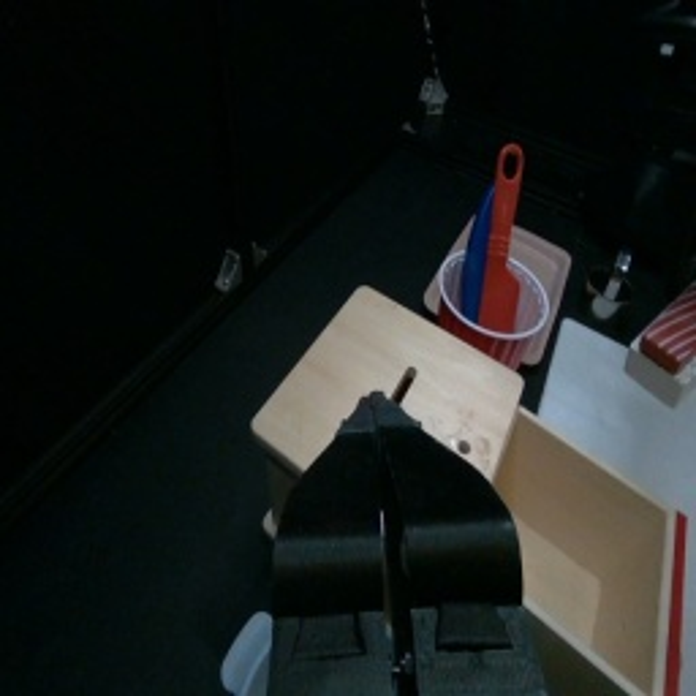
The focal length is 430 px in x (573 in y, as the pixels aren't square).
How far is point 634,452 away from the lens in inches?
16.52

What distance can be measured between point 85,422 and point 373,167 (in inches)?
20.91

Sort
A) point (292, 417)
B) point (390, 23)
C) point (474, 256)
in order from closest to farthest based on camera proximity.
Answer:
point (292, 417) → point (474, 256) → point (390, 23)

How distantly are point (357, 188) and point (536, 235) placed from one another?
0.929 ft

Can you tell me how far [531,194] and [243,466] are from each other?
57.9cm

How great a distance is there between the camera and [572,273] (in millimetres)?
593

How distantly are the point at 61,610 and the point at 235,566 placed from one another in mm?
127

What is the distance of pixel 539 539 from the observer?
13.93 inches

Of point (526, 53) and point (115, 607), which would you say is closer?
point (115, 607)

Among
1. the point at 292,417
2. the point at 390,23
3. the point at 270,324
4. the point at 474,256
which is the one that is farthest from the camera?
the point at 390,23

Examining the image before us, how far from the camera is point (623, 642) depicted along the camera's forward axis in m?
0.261

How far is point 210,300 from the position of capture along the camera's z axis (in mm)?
500

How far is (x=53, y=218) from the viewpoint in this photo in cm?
32.4

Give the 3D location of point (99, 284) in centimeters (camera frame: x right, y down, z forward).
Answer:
(-22.2, -4.5, 37.6)

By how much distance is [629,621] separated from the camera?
0.266m

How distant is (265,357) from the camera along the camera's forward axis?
475 millimetres

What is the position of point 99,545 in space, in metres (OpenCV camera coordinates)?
(-0.205, 0.119, 0.345)

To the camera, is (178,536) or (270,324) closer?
(178,536)

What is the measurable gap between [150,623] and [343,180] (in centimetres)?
52.7

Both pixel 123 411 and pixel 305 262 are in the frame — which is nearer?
pixel 123 411

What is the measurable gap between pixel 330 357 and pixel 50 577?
25.4 centimetres

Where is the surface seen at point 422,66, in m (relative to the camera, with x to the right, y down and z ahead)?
(0.145, -0.426, 0.843)

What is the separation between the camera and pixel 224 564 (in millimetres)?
344
